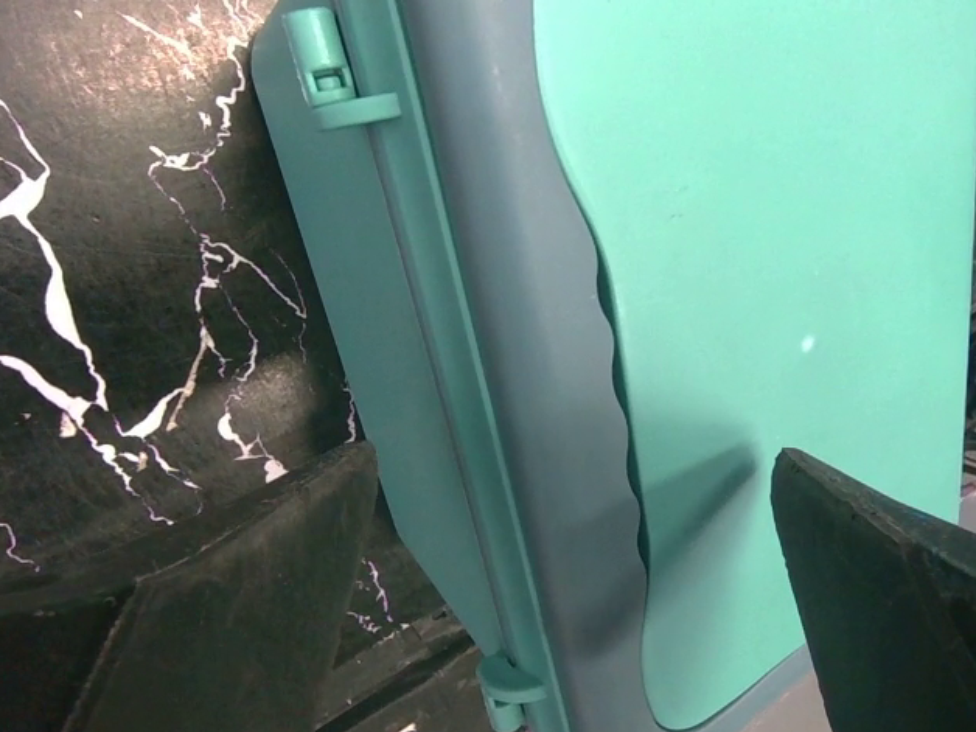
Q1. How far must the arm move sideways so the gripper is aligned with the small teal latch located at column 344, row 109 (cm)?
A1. 3.5 to the left

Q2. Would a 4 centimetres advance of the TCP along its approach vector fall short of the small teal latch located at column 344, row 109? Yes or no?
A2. no

